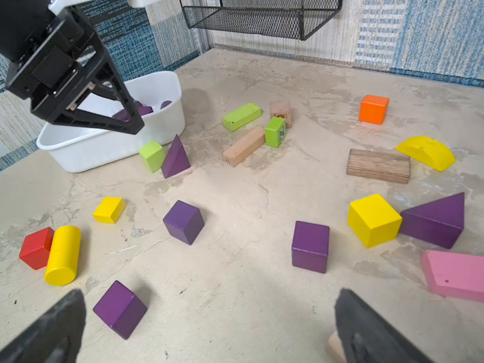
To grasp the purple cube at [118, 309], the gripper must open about 4.0 cm.
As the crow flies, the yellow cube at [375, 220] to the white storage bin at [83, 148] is 39.0 cm.
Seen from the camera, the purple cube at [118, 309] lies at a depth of 22.1 cm.
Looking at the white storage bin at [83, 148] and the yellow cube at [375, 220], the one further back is the white storage bin.
